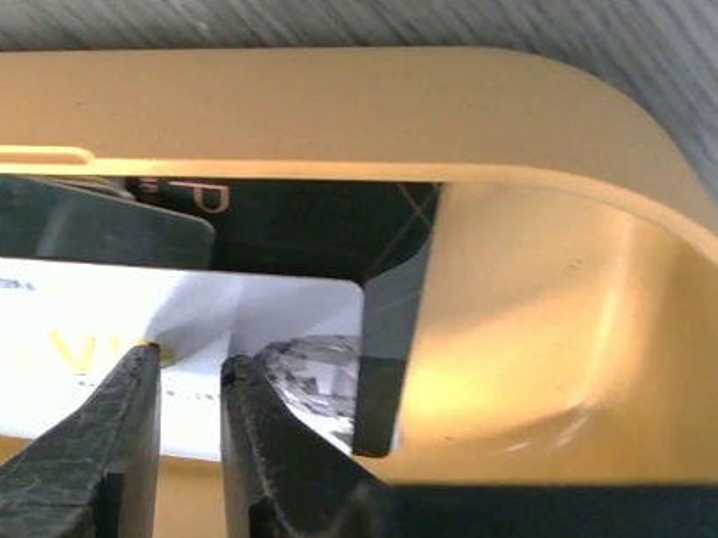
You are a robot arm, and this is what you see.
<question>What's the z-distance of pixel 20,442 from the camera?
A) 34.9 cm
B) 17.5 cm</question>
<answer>B</answer>
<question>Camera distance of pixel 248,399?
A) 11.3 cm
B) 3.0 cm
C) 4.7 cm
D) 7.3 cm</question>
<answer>A</answer>
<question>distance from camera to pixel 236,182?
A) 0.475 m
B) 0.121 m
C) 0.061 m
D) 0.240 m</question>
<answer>B</answer>
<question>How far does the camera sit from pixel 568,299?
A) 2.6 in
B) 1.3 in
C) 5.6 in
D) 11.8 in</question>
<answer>C</answer>
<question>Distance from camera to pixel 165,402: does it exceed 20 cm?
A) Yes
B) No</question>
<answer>B</answer>
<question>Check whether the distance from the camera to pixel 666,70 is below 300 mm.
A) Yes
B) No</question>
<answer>A</answer>
